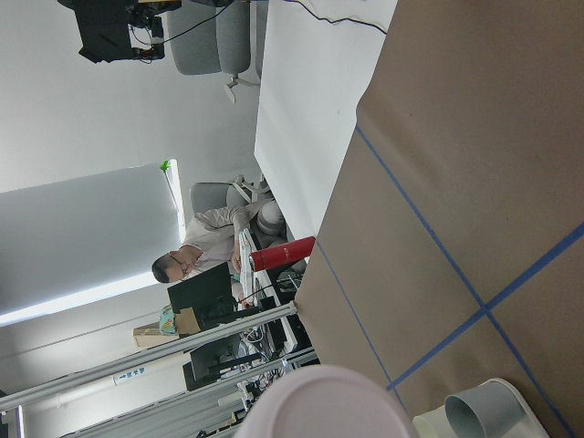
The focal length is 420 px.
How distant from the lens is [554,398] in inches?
20.88

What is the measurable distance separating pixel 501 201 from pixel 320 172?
2.425 feet

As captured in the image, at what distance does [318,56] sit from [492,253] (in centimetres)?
72.4

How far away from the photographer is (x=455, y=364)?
0.70 meters

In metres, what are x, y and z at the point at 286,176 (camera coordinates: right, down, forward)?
(-0.025, -0.147, 1.508)

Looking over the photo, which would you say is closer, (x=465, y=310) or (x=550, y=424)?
(x=550, y=424)

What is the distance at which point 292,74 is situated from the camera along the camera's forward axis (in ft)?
4.12

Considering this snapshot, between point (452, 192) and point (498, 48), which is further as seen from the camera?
point (452, 192)

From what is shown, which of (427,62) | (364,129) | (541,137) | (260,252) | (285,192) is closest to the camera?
(541,137)

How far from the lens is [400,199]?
0.73m

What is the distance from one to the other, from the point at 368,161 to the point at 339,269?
1.096ft

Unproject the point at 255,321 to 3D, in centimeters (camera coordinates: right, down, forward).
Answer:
(-12.2, 33.5, 135.7)

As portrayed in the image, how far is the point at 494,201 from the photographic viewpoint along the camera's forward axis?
0.55 metres

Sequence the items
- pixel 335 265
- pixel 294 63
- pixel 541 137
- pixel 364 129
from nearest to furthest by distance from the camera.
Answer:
pixel 541 137, pixel 364 129, pixel 335 265, pixel 294 63

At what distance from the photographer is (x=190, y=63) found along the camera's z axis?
2.30m

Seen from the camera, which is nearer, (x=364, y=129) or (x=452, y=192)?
(x=452, y=192)

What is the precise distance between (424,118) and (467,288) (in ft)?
0.86

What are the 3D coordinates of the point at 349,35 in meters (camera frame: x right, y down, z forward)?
(0.124, -0.406, 0.938)

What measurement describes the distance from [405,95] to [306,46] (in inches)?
22.54

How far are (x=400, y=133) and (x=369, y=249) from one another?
27.7 cm

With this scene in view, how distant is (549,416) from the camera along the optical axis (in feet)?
1.78

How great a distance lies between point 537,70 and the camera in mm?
447

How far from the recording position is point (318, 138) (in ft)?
3.94
